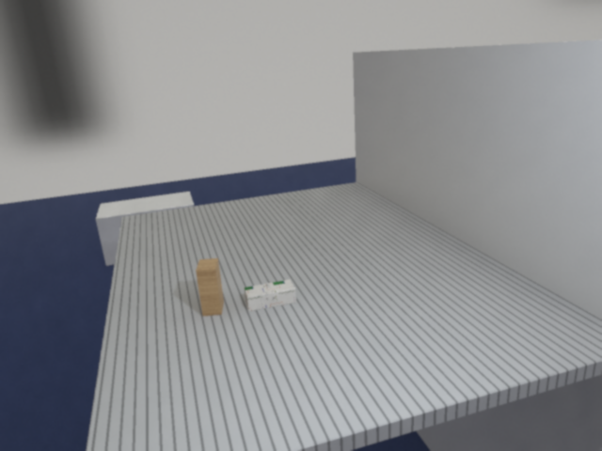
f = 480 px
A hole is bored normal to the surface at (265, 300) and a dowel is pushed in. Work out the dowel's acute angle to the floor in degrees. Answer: Roughly 0°.
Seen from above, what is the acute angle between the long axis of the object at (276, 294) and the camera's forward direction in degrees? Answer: Roughly 77°.
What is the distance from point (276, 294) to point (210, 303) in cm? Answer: Roughly 12.8 cm.
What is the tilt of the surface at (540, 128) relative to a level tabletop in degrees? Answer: Roughly 90°.
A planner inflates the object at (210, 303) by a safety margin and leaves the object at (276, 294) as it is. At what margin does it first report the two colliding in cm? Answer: Roughly 4.5 cm.
